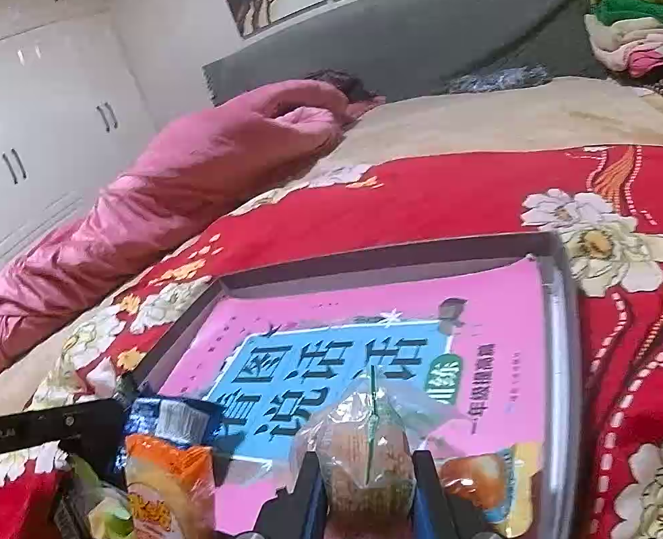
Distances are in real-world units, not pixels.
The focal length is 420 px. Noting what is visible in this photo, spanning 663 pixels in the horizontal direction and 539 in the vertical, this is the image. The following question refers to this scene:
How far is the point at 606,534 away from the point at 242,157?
875mm

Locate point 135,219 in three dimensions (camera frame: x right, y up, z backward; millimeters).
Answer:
(-393, 116, -770)

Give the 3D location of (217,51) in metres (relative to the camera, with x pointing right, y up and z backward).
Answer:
(-0.750, 1.442, -2.359)

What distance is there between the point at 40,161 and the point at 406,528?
2752 millimetres

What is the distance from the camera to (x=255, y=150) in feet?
2.873

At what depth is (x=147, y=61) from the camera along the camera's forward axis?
8.380 ft

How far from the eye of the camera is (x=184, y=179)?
0.796 metres

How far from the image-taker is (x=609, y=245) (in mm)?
254

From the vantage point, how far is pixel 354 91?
1851 mm

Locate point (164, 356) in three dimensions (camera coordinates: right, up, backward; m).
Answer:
(-0.143, -0.068, -0.326)

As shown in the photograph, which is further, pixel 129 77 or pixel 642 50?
pixel 129 77

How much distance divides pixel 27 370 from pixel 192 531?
2.267ft

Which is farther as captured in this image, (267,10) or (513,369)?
(267,10)

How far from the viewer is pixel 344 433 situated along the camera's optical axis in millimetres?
108

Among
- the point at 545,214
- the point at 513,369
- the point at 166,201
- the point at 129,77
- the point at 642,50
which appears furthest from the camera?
the point at 129,77

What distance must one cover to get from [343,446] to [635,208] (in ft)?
1.212

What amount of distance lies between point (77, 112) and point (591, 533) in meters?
3.047

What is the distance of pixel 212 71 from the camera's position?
91.85 inches

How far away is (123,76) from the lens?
256.4 cm

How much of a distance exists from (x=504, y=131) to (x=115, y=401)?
760 millimetres

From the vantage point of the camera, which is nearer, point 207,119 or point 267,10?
point 207,119

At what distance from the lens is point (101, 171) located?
2.394 m

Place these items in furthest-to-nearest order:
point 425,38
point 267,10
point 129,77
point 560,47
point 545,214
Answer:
point 129,77 > point 267,10 > point 425,38 > point 560,47 > point 545,214
